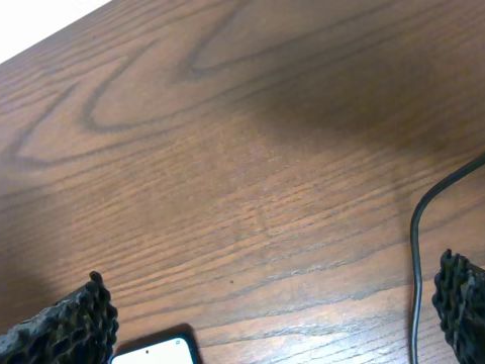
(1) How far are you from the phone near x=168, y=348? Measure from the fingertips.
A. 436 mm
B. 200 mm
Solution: B
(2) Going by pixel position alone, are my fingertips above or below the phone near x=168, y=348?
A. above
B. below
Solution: A
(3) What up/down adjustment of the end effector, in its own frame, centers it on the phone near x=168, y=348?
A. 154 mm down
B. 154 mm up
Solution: A
